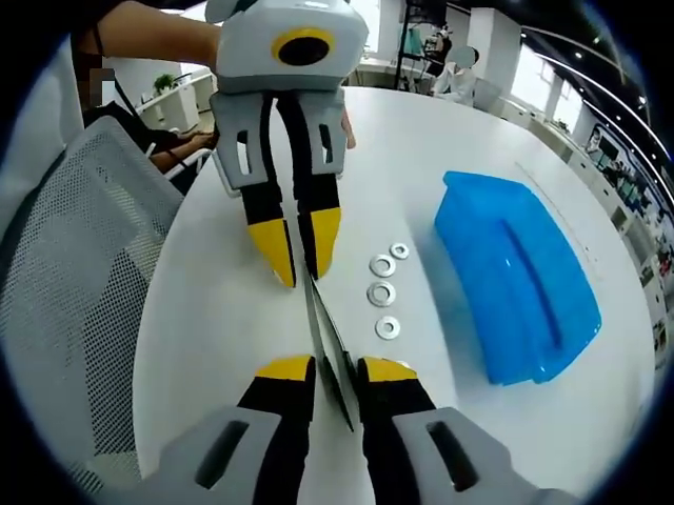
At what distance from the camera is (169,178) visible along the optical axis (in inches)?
19.12

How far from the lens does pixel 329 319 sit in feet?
0.453

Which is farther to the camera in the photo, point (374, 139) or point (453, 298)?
point (374, 139)

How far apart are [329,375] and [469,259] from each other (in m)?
0.124

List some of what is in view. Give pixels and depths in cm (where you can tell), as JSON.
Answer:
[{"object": "tweezers", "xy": [331, 377], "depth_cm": 11.5}, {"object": "blue plastic container", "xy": [521, 279], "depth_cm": 15.7}, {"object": "grey mesh chair", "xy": [74, 263]}]

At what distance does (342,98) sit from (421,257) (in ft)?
0.436

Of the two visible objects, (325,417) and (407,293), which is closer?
(325,417)

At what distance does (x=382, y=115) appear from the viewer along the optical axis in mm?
376

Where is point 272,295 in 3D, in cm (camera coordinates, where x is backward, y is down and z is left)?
(-14.6, 2.5, 4.5)

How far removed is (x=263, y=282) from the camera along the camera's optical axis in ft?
0.496

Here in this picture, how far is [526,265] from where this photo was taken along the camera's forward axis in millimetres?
165

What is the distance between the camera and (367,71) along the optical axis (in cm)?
155.0

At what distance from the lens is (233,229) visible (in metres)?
0.180

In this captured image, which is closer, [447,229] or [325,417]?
[325,417]

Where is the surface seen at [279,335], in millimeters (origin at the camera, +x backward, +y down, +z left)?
(-130, 48, 37)

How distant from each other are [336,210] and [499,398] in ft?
0.576

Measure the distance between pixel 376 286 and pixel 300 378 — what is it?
8.6cm

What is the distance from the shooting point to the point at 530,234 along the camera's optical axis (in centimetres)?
16.7
